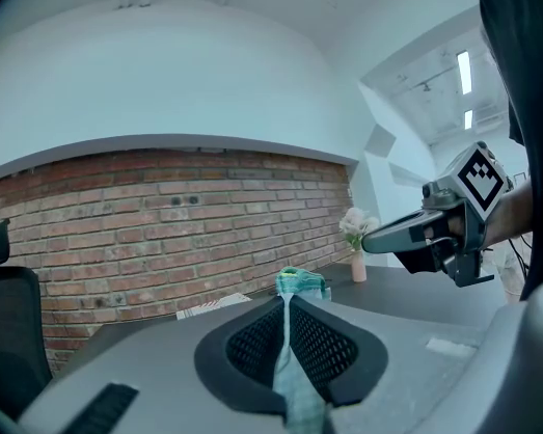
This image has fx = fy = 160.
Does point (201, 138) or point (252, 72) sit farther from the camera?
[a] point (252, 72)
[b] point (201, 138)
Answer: a
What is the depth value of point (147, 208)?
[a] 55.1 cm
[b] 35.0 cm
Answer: a
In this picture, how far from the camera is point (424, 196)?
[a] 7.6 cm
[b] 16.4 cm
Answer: b
